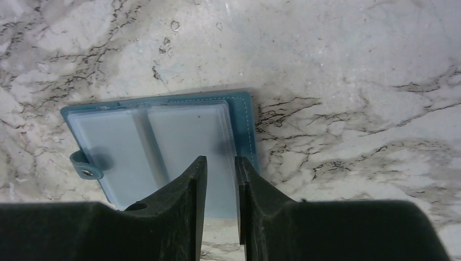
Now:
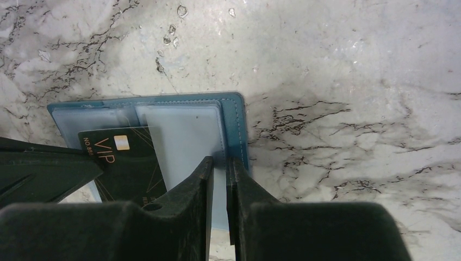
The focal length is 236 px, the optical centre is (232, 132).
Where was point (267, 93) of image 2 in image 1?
[252, 93]
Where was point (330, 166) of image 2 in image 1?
[309, 151]
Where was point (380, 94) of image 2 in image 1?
[344, 89]
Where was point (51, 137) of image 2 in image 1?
[49, 144]
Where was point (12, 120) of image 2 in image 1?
[8, 131]
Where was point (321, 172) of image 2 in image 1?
[301, 157]
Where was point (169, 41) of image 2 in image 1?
[165, 51]
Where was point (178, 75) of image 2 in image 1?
[173, 80]
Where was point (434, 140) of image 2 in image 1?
[387, 123]
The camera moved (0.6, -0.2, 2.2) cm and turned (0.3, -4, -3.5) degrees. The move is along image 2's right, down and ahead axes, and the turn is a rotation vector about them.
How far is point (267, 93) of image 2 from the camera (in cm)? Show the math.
Match in image 1: (252, 93)
Lens distortion: small
With the camera's turn undone = (252, 93) rotated by (-0.3, 4, 3.5) degrees = (271, 96)
Disparity in x = 271 - 267 = 4 px, too small to triangulate
Depth by eye ≈ 13.0 cm
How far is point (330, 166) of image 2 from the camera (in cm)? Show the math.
Match in image 1: (309, 151)
Lens distortion: small
With the camera's turn undone = (309, 151) rotated by (-0.3, 4, 3.5) degrees = (326, 158)
Disparity in y = 158 - 166 = -8 px, too small to triangulate
Depth by eye ≈ 13.6 cm
